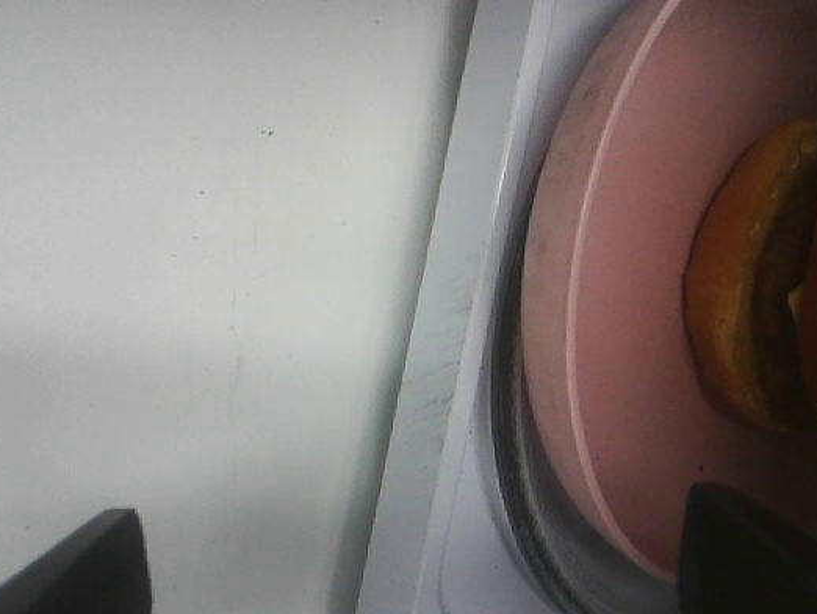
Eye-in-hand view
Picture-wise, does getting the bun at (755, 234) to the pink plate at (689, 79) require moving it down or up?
Up
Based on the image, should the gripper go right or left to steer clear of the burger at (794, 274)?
Left
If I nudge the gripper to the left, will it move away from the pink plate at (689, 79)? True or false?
True
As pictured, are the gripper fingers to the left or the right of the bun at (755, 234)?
Left
